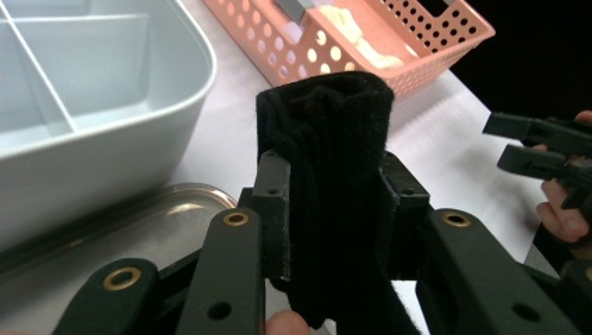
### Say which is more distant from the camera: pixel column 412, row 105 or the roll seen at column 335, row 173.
The more distant is pixel column 412, row 105.

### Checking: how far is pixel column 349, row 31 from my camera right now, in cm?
Depth: 33.2 cm.

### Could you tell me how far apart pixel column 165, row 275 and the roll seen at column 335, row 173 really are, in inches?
It comes to 2.0 in.

